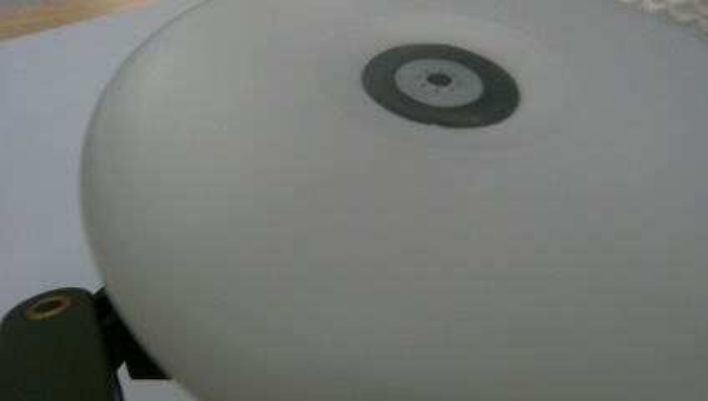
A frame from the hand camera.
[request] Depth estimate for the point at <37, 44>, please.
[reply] ~25.5 centimeters
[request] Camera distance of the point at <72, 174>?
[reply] ~19.0 centimeters
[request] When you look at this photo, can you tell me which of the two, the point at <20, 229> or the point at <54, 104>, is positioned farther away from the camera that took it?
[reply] The point at <54, 104>
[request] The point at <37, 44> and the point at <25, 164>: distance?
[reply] ~12.1 centimeters
